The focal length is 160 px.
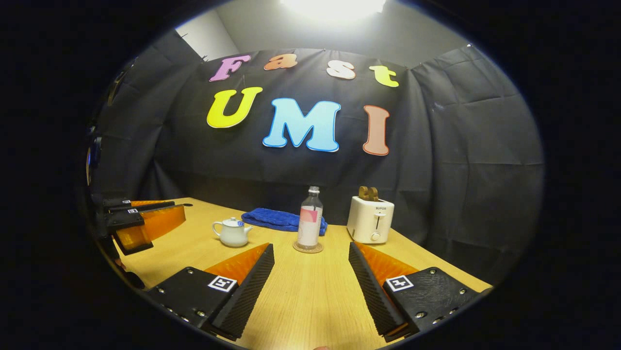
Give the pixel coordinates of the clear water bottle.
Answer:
(309, 222)

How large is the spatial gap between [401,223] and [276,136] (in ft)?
2.628

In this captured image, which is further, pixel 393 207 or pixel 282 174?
pixel 282 174

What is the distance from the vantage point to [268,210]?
0.669m

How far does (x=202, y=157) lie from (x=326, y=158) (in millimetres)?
665

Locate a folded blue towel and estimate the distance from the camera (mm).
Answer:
(271, 218), 556 mm

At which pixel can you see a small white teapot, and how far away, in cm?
(233,233), 32.4 cm

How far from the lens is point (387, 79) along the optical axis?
0.714 m

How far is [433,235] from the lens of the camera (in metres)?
0.578

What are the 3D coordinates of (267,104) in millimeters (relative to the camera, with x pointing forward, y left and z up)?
(689, 236, 439)

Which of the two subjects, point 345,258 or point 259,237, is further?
point 259,237

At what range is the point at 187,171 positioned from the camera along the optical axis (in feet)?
2.172

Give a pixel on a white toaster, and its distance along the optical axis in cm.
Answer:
[371,219], 44.5 cm

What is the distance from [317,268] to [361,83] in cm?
100.9

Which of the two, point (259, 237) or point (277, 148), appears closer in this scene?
point (259, 237)

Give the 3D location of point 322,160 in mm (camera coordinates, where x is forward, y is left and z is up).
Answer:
(688, -45, 97)

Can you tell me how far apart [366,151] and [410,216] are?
458mm

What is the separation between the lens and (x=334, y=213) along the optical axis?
69.7cm

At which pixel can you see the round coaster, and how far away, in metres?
(307,249), 0.391 metres

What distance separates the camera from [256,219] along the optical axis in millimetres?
540

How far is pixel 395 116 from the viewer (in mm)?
708

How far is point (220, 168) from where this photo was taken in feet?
2.202
